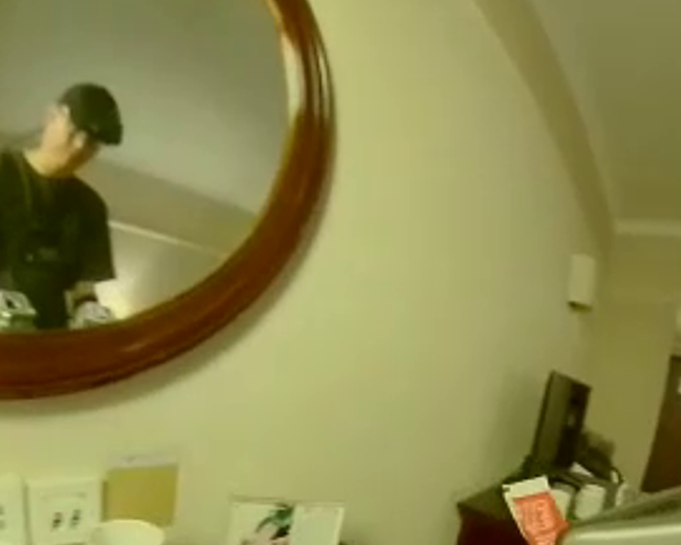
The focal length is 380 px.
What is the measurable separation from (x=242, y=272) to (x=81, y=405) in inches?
10.44

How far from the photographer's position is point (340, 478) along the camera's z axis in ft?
2.149

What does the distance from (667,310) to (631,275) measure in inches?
18.15

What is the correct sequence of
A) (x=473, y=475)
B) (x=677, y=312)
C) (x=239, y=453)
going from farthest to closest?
(x=677, y=312), (x=473, y=475), (x=239, y=453)

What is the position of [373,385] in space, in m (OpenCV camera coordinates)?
(0.066, 0.222, 0.735)

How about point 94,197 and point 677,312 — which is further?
point 677,312

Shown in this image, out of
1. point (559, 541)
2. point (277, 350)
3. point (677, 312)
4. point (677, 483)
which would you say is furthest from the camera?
point (677, 483)

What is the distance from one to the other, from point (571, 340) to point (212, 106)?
7.491 feet

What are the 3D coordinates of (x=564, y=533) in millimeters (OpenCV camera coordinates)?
(98, 104, 120)

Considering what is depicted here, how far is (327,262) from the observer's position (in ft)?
2.186

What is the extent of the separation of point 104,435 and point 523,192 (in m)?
1.468

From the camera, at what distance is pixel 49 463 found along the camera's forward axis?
329mm

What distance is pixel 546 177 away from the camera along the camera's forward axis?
1.613m

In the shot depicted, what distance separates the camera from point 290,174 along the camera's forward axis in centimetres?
60.0

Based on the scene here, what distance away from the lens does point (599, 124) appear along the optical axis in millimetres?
2388

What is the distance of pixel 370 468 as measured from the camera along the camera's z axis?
720 millimetres

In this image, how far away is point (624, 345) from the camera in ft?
9.760

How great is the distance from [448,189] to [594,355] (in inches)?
108.21

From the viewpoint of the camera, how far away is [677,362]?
3713 millimetres

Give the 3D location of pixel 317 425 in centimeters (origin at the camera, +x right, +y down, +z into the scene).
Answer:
(-4.1, 26.4, 62.4)

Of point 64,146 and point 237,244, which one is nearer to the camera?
point 64,146

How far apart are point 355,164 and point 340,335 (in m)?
0.315

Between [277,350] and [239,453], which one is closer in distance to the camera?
[239,453]
